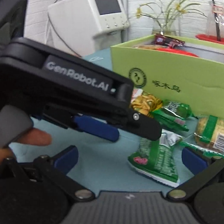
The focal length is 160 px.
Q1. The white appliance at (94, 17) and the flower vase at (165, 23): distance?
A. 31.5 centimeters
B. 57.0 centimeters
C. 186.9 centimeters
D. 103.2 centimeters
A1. A.

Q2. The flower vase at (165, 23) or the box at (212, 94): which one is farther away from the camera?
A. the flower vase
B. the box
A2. A.

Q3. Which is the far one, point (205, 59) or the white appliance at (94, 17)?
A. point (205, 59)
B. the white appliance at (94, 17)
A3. B.

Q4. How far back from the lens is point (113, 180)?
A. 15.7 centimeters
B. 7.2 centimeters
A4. A.

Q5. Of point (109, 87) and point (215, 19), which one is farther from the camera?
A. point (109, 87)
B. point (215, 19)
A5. B.

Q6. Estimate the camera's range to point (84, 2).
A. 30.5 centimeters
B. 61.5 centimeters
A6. B.

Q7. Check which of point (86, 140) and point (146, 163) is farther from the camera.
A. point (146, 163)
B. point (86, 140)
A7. B.

